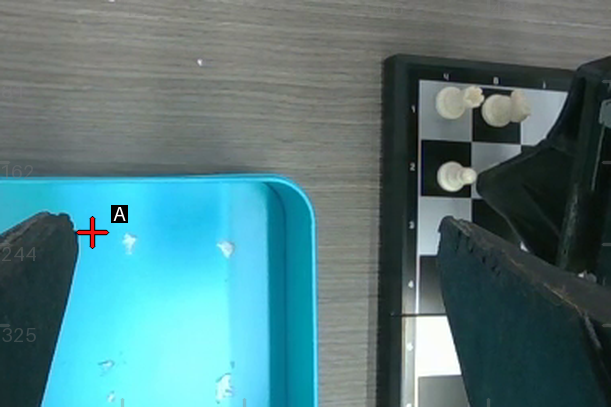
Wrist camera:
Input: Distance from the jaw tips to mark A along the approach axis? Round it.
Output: 9cm
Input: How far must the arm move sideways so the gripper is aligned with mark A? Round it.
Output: 8cm left
